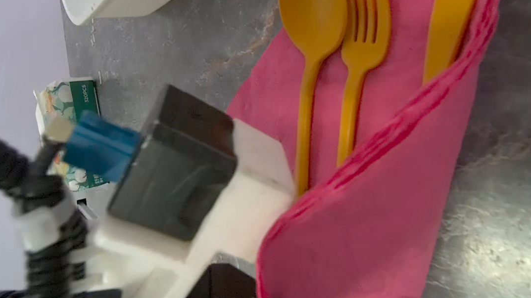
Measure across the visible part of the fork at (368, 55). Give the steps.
Real size ≈ 2.1 cm
Edge pixels: (341, 55), (386, 55)
Size in the image = 386 - 341 = 45 px
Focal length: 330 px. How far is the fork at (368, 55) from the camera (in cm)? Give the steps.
Depth = focal length * real size / size in the image = 330 * 2.1 / 45 = 15.4 cm
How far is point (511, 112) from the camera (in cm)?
11.7
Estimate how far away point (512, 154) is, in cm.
11.9
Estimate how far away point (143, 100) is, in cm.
35.3
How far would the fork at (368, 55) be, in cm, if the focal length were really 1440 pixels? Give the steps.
Depth = focal length * real size / size in the image = 1440 * 2.1 / 45 = 67.2 cm
